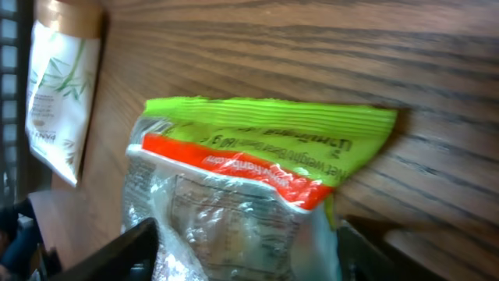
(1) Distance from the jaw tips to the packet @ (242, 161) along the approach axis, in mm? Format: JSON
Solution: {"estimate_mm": 12}
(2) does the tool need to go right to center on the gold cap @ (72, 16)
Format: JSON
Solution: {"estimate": false}
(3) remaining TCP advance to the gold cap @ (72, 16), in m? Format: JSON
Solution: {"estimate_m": 0.162}
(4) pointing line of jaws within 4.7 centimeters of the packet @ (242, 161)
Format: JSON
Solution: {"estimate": true}
